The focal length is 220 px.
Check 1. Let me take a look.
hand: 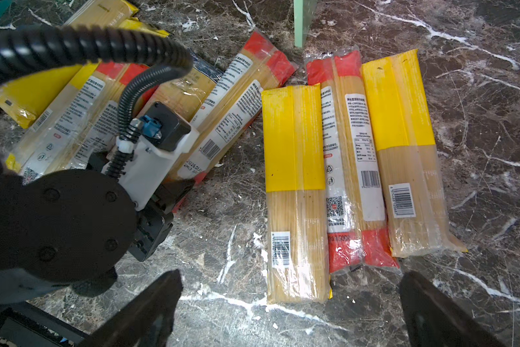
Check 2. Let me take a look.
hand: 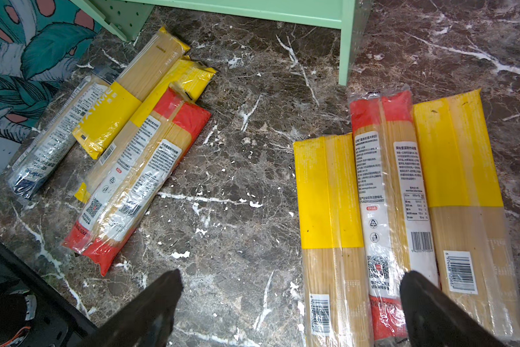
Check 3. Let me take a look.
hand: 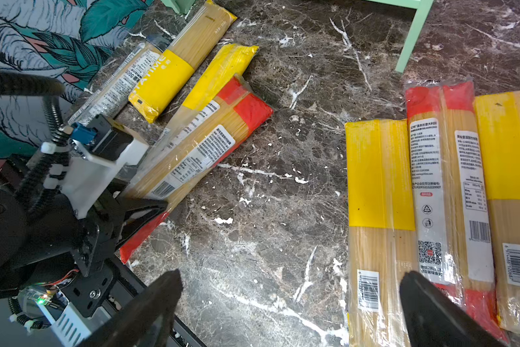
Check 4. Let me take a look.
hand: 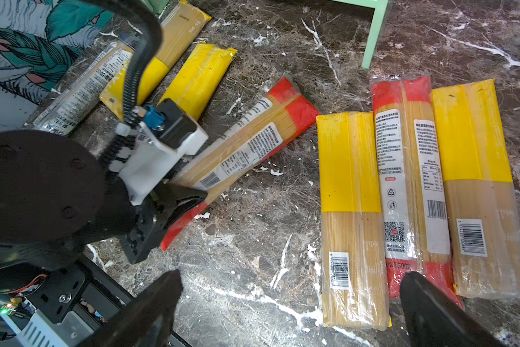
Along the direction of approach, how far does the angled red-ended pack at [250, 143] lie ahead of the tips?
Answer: 22.8 centimetres
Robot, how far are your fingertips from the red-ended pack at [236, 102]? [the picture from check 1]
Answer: 26.5 centimetres
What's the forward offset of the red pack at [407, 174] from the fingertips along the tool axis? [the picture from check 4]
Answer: 18.8 centimetres
